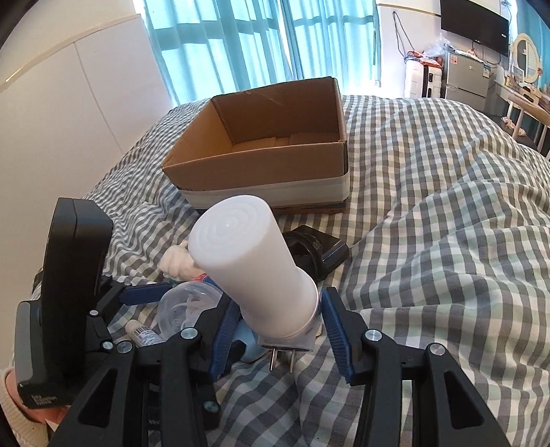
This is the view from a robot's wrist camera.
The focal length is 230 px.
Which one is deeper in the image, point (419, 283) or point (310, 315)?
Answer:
Point (419, 283)
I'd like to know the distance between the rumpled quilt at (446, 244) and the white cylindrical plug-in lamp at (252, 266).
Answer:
Around 17.0 centimetres
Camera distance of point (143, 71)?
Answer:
Around 64.8 centimetres
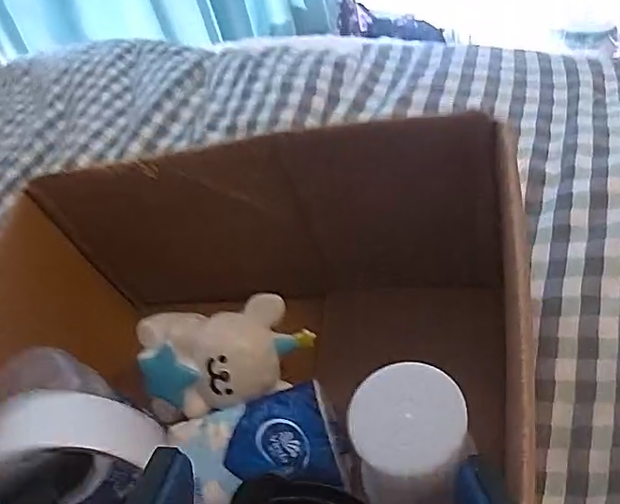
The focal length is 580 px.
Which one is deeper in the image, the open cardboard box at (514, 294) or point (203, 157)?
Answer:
Point (203, 157)
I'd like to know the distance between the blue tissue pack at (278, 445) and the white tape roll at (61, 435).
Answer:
Around 8.9 centimetres
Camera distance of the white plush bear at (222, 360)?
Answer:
Around 24.3 centimetres
